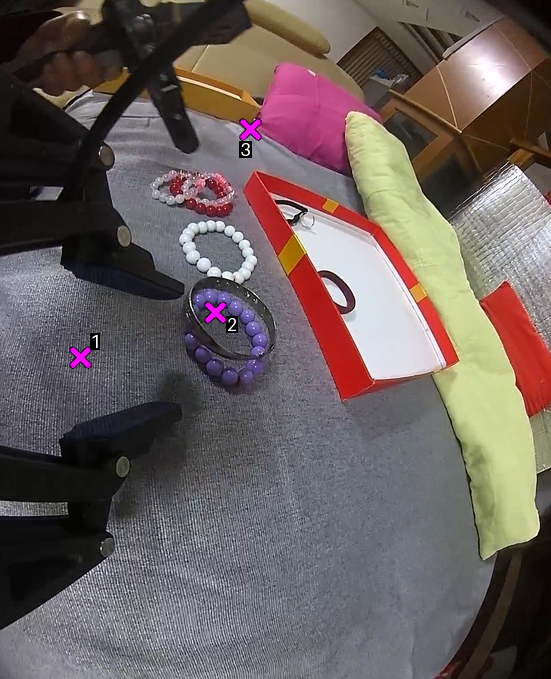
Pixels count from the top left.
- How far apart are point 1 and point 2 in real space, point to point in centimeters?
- Around 8.6 cm, point to point.
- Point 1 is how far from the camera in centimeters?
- I'd estimate 11.0 cm.
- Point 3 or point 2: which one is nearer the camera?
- Looks like point 2.
